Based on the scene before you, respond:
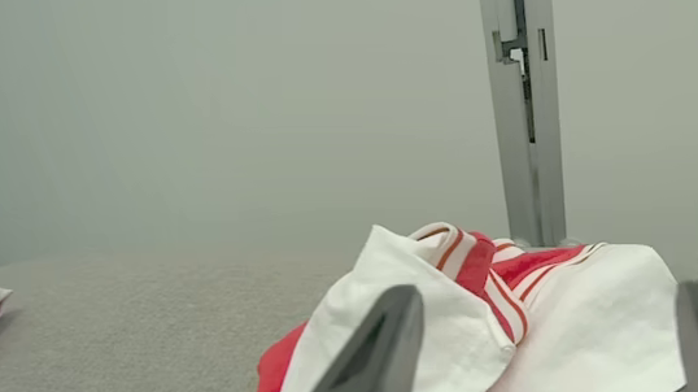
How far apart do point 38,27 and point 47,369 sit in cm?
66.7

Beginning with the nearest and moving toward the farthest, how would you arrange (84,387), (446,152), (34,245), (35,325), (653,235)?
(84,387)
(35,325)
(653,235)
(446,152)
(34,245)

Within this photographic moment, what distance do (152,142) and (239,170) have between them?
0.433 ft

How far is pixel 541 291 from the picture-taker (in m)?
0.324

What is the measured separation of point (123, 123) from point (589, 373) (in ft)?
2.777

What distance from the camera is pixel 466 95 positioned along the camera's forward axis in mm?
767

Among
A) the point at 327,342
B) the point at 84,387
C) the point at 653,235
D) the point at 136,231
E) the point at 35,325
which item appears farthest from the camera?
the point at 136,231

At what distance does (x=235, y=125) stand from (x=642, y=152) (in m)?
0.531

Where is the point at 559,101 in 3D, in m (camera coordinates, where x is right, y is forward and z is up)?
(0.240, 0.718, 0.111)

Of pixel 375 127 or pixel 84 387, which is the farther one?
pixel 375 127

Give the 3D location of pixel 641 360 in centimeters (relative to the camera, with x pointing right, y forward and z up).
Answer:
(14.2, 28.8, -8.1)

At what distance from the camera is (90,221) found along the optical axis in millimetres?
1109

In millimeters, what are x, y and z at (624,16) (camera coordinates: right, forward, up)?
(291, 653, 196)

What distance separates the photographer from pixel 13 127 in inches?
43.04

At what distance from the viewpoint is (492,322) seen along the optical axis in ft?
0.835

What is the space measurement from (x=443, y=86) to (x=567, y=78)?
5.91 inches

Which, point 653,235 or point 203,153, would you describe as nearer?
point 653,235

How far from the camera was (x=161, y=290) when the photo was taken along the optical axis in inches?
21.64

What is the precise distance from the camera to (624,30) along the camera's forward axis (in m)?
0.658

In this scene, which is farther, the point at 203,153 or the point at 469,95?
the point at 203,153

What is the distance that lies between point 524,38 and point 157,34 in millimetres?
474

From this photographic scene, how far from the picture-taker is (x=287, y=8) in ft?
2.713

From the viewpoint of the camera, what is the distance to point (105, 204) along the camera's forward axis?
42.52 inches
